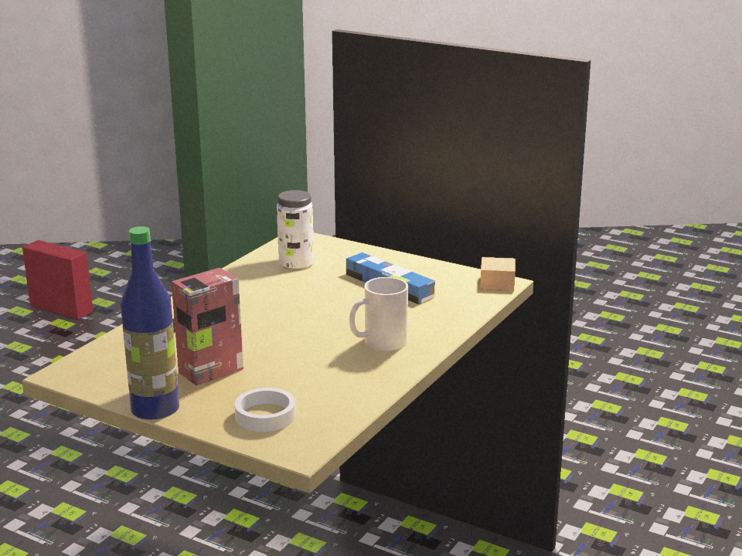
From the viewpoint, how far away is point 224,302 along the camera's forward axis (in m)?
1.889

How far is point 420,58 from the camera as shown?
246.1cm

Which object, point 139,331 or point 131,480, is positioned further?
point 131,480

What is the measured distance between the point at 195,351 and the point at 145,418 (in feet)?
0.463

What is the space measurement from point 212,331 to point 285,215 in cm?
46.3

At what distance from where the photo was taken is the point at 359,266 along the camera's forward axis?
2.286 m

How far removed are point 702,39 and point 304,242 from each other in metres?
2.621

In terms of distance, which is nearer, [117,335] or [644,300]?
[117,335]

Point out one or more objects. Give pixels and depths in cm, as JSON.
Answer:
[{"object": "bottle", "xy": [148, 335], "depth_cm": 175.3}]

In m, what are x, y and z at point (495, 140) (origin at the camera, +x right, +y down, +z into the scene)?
(0.261, -0.288, 2.438)

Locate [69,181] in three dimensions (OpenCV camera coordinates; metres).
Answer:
(-1.147, -0.370, 4.442)

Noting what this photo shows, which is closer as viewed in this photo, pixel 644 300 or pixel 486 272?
pixel 486 272

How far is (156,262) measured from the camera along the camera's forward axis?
14.296 ft

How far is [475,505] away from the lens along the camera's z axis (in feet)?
9.234

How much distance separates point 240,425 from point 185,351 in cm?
18.9

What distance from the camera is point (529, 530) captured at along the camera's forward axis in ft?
9.049

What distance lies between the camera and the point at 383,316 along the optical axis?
1994 mm

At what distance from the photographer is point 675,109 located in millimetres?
4495
